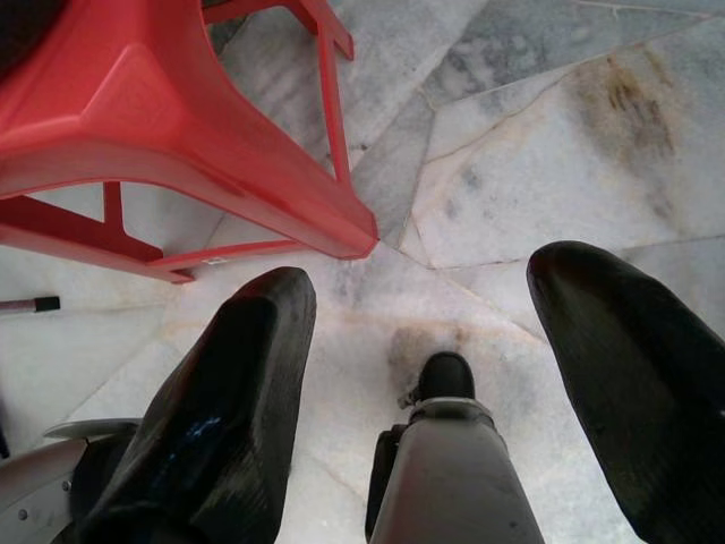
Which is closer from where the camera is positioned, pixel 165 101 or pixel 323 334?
pixel 165 101

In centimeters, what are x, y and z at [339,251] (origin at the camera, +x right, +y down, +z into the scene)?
(-3.2, -2.1, 57.7)

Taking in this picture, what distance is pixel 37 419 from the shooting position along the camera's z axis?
29.33 inches

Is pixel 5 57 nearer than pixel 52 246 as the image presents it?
Yes

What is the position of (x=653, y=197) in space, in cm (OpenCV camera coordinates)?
(37.2, -9.1, 59.2)

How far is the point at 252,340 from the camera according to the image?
0.07 metres

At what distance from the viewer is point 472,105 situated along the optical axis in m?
0.63

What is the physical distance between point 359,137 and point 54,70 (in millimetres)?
467

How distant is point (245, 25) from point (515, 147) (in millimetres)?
441

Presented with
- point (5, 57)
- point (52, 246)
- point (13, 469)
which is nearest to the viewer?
point (5, 57)

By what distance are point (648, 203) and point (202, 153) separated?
0.57 meters

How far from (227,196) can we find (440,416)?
0.21m

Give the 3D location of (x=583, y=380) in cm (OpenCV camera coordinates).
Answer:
(4.0, 2.0, 8.4)

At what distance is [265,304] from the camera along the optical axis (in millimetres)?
74

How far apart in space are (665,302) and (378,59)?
662mm

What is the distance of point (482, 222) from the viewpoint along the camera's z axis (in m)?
0.62

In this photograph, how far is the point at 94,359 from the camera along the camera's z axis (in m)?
0.72

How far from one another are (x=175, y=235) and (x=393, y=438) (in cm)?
54.1

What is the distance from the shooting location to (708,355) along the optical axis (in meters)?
0.06

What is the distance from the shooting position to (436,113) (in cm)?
63.8

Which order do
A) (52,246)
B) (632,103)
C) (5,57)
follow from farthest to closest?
(632,103) > (52,246) > (5,57)

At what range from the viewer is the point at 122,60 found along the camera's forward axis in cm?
22.7

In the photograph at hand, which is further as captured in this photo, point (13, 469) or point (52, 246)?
point (52, 246)
